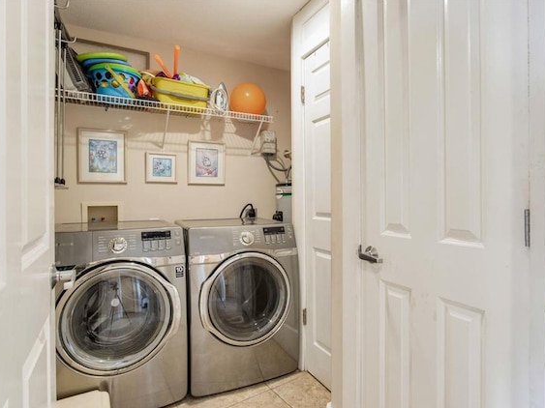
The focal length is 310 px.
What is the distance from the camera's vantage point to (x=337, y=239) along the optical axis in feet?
4.88

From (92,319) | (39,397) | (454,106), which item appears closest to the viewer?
(39,397)

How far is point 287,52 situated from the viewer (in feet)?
8.51

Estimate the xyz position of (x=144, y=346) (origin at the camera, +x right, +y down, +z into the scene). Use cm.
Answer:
(-69, 77, 168)

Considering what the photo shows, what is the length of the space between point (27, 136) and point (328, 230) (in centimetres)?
155

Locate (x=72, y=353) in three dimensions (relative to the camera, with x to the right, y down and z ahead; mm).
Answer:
(-988, 739, 1541)

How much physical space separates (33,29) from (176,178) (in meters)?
1.88

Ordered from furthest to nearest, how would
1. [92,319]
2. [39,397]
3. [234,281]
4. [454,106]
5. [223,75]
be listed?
1. [223,75]
2. [234,281]
3. [92,319]
4. [454,106]
5. [39,397]

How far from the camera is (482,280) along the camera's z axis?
0.88m

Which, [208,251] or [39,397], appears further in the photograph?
[208,251]

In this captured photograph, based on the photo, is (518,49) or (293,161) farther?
(293,161)

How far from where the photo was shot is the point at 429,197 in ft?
3.40

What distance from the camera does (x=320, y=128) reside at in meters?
1.96

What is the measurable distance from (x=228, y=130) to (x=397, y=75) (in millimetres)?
1737

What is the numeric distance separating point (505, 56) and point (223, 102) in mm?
1863

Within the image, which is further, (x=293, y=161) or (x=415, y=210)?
(x=293, y=161)

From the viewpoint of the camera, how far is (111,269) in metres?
1.59

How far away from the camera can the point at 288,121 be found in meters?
2.91

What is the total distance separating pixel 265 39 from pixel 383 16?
4.53 ft

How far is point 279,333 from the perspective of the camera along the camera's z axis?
6.59 ft

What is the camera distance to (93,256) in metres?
1.57

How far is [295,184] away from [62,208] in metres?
1.62

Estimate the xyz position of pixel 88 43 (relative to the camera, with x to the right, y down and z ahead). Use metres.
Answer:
(-1.32, -1.16, 2.25)
